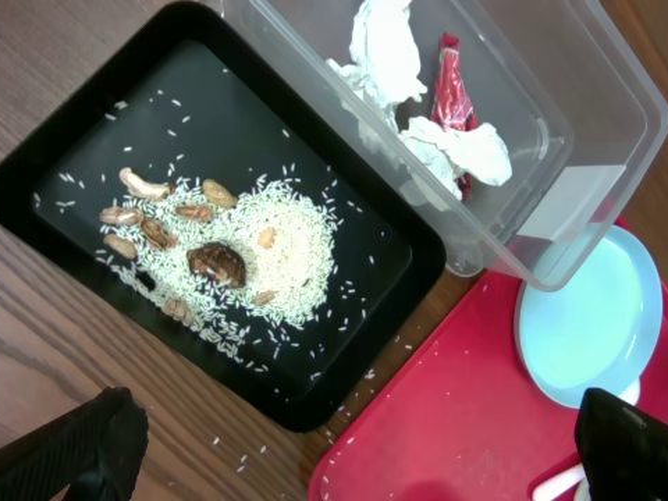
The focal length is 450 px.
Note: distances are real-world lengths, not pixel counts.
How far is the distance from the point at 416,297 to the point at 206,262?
16.2 cm

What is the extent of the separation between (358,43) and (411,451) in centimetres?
34.6

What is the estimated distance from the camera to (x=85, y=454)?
79 millimetres

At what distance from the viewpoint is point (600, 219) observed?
31.6 centimetres

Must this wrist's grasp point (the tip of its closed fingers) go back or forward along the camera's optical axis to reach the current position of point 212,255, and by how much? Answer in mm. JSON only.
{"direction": "forward", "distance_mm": 236}

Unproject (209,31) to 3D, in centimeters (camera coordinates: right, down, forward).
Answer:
(-8.6, -15.2, 31.7)

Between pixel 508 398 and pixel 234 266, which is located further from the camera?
pixel 508 398

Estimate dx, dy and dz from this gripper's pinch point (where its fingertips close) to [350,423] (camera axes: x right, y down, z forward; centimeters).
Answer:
(0.9, 11.3, 28.8)

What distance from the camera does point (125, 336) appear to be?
0.33 meters

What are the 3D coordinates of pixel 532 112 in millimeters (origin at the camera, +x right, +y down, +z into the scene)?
(186, -130, 411)

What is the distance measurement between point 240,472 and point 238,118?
0.28 meters

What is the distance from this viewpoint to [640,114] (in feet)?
1.11

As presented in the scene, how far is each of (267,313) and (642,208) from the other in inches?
16.17

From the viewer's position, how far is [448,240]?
14.20 inches

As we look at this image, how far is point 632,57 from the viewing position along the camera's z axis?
316 mm

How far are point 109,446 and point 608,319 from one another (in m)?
0.50

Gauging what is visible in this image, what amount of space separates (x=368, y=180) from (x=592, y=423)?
0.925 ft

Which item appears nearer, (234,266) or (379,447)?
(234,266)

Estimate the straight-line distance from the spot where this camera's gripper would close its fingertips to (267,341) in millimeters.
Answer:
271

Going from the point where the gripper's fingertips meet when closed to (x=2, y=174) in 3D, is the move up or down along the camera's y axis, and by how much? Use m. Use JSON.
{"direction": "up", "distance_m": 0.078}

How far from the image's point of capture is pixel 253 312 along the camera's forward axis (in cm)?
35.2

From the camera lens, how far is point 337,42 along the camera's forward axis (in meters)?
0.35

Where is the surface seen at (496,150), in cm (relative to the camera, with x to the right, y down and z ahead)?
(12.9, -7.9, 35.1)

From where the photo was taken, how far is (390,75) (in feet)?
1.09

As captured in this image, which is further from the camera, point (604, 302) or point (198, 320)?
point (604, 302)

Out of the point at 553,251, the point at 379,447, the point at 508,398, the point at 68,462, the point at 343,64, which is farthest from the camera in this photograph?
the point at 508,398

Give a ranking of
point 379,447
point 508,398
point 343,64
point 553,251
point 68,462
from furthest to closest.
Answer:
1. point 508,398
2. point 379,447
3. point 343,64
4. point 553,251
5. point 68,462
